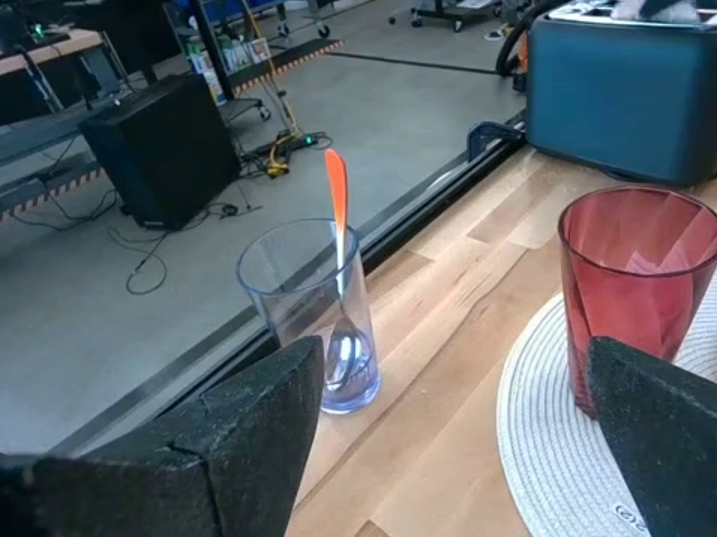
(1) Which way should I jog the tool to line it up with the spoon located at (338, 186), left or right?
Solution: Left.
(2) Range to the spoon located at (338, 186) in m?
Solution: 0.335m.
